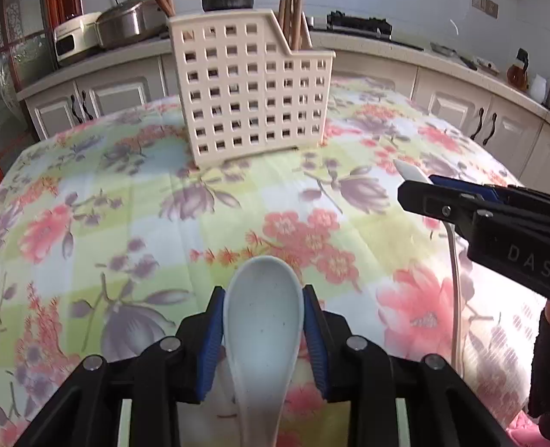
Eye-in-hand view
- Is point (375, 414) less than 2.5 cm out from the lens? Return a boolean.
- False
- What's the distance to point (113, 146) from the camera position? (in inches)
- Roughly 11.9 in
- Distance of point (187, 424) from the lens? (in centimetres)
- Roughly 10.4 cm
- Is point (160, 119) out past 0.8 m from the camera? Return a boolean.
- False
